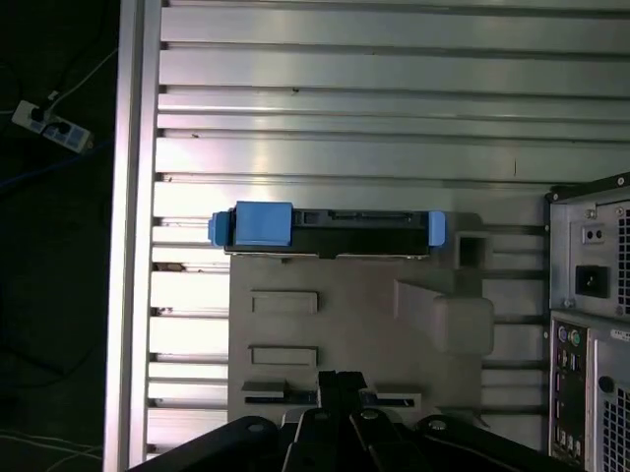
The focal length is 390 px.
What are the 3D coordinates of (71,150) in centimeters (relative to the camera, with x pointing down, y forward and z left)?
(-26.7, 115.3, 71.9)

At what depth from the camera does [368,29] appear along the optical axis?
352 millimetres

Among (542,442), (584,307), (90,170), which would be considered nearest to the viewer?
(584,307)

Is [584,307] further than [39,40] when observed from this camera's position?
No

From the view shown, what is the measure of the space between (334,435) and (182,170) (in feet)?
0.985

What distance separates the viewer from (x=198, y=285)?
34.5 cm

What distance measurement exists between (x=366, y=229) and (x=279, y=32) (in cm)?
25.1

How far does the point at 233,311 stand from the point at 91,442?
1138mm

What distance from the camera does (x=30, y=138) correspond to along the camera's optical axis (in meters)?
1.151

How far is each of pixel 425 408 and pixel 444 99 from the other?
0.272 metres

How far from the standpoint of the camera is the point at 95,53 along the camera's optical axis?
1.166m

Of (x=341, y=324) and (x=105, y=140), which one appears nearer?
(x=341, y=324)

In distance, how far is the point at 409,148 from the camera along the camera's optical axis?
1.143 ft

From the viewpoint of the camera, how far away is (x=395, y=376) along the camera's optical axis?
1.096ft

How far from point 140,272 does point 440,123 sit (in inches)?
11.77

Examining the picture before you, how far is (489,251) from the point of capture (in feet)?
0.988

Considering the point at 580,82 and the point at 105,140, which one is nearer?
the point at 580,82

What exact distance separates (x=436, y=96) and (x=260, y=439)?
33.2 cm

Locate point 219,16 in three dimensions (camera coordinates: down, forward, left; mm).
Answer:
(-204, 353, 85)

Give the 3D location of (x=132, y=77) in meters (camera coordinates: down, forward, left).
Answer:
(-0.147, 0.349, 0.162)

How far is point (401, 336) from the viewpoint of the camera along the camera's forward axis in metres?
0.335

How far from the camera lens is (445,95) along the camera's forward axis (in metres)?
0.350

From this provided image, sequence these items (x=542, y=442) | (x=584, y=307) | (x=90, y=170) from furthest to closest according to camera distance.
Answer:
(x=90, y=170) > (x=542, y=442) > (x=584, y=307)
